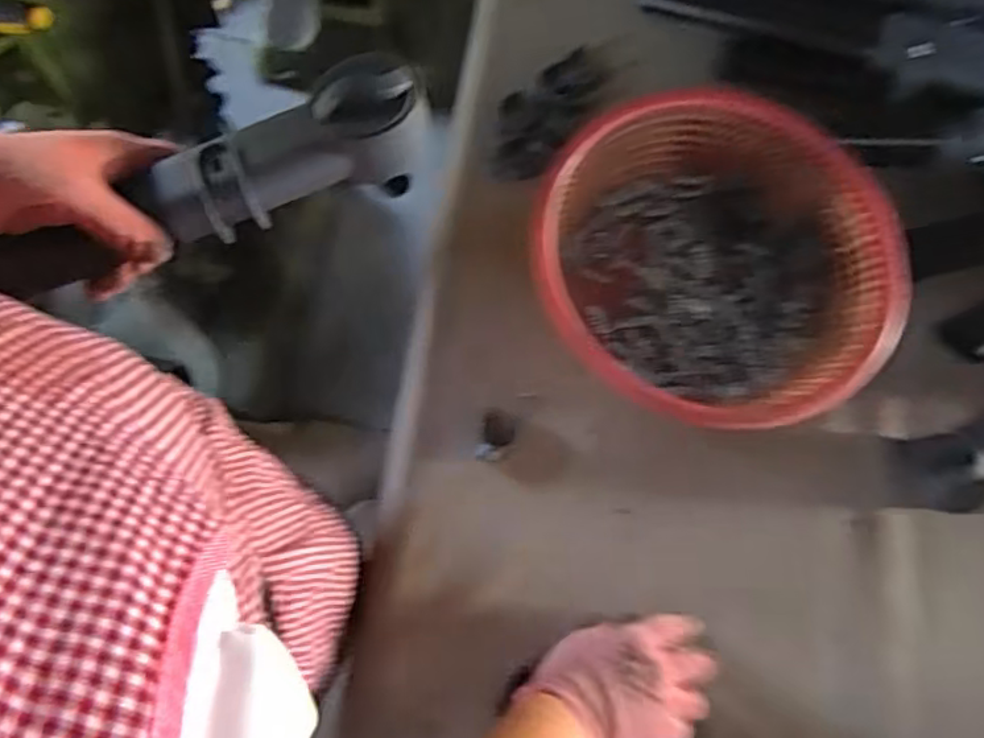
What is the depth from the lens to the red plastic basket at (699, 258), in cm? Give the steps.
Edges: (529, 258), (909, 258)
True size across the view ≈ 34.2 cm
Apparent size = 909 − 529 = 380 px
Focal length ≈ 750 px
Distance = focal length × true size ÷ apparent size = 750 × 34.2 ÷ 380 = 67.5 cm
